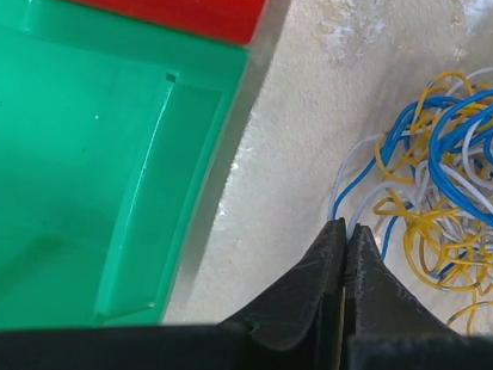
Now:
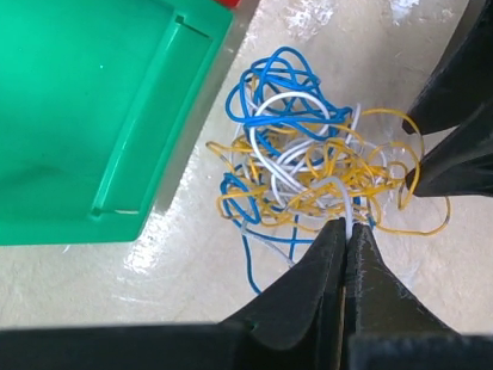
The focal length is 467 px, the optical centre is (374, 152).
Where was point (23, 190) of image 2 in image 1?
[12, 296]
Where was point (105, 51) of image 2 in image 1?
[99, 98]
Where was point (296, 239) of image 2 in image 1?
hidden
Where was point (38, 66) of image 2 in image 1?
[24, 121]
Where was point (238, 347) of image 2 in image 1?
on the gripper
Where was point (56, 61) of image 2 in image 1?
[43, 114]
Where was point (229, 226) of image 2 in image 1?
hidden
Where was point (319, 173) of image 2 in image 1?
hidden
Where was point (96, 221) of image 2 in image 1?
hidden
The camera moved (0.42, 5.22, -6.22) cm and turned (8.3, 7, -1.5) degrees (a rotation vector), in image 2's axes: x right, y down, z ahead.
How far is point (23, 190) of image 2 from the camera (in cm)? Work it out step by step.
Same point in image 1: (12, 296)
Lens distortion: too large to triangulate
Depth by eye ~ 19.9 cm
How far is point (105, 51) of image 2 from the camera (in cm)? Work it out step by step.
Same point in image 1: (99, 98)
Lens distortion: small
Without the rotation = (99, 98) rotated by (-8.3, -7, 1.5) degrees = (19, 156)
Parallax in y = 156 - 51 = 105 px
Pixels from centre = 156 - 152 = 4 px
Depth = (focal length * move down - pixels from centre * move ahead) / parallax = (467 * 5.22 - 4 * (-6.22)) / 105 = (2437.74 - (-24.88)) / 105 = 2462.62 / 105 = 23.5 cm
